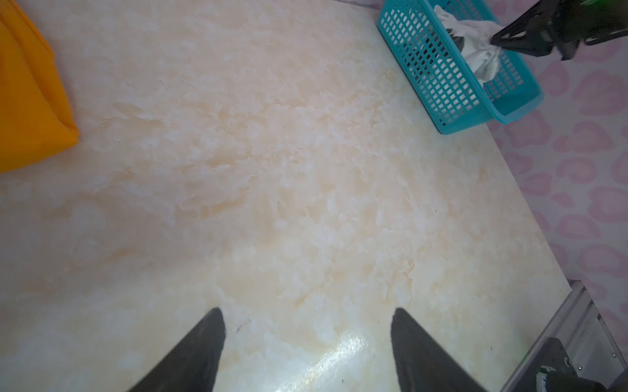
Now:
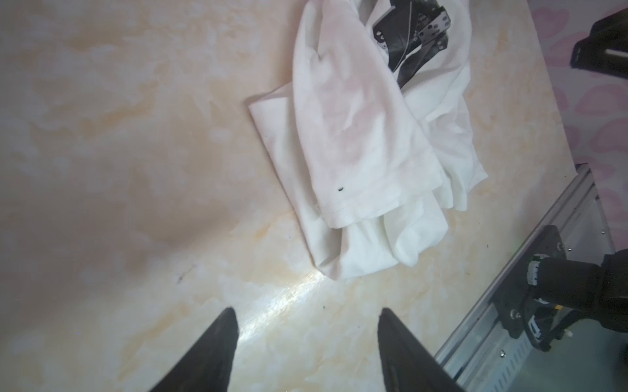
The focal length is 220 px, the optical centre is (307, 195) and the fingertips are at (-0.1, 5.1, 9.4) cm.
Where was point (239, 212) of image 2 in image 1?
[286, 282]
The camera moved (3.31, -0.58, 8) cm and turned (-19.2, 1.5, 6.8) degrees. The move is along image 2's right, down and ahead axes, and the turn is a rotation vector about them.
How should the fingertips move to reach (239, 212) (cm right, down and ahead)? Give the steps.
In image 1: (286, 282)
Lens distortion: small
Without the rotation = (286, 282) rotated by (19.2, -1.5, -6.8) degrees = (287, 206)
Shift in x = 287 - 239 = 48 px
Pixels from centre = 287 - 307 = -20 px
Depth = (focal length * move right - pixels from centre * move ahead) / shift = (220 * 3.31 - (-20) * 8) / 48 = (728.2 - (-160)) / 48 = 888.2 / 48 = 18.5 cm
Right of the camera = (x - centre x) * depth / focal length = (239 - 307) * 18.5 / 220 = -5.7 cm
Down from the camera = (y - centre y) * depth / focal length = (212 - 195) * 18.5 / 220 = 1.4 cm
Offset = (right, down, depth) - fingertips = (-5.7, 1.4, 18.5) - (-0.1, 5.1, 9.4) = (-5.6, -3.7, 9.1) cm
If I closed now, would that point be between the fingertips? no
